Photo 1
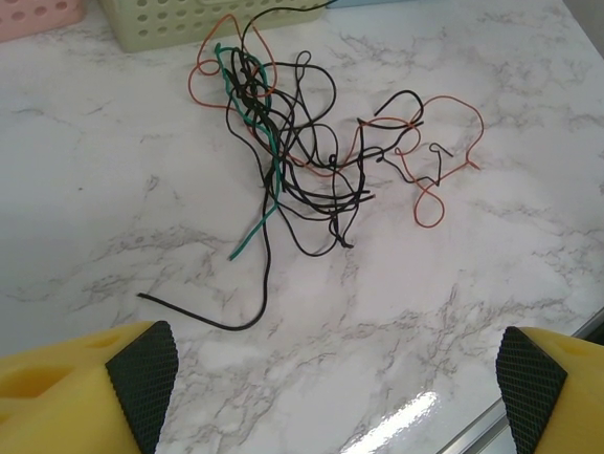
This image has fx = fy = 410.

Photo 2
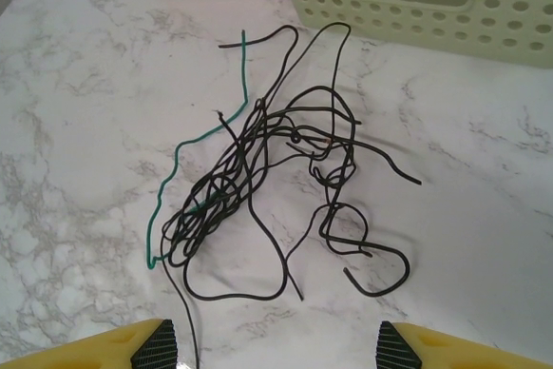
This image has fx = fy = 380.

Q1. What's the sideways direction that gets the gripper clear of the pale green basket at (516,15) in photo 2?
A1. left

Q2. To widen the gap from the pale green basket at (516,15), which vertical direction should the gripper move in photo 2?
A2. down

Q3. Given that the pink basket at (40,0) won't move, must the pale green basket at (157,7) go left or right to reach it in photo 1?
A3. left

